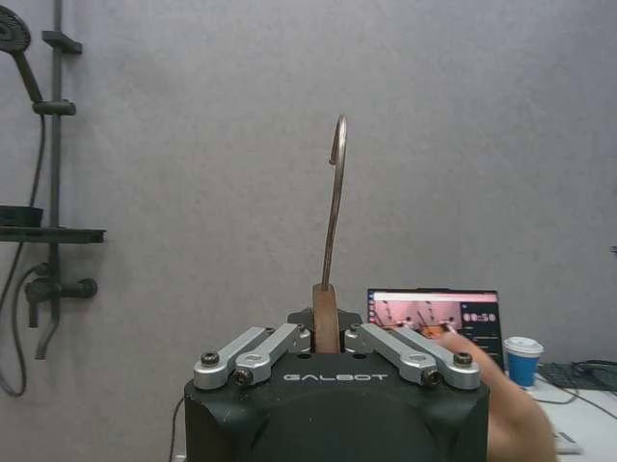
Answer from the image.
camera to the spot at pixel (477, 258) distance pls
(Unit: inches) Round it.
It's roughly 44 inches from the lens.
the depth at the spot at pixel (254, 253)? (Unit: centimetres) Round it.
About 114 centimetres from the camera.
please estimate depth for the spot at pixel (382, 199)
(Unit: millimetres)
Roughly 1127 millimetres from the viewpoint.
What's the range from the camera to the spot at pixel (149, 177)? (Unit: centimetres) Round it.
Around 113 centimetres.
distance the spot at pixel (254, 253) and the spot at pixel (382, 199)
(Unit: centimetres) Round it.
Just about 41 centimetres.
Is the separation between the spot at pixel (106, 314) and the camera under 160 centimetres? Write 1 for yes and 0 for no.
1
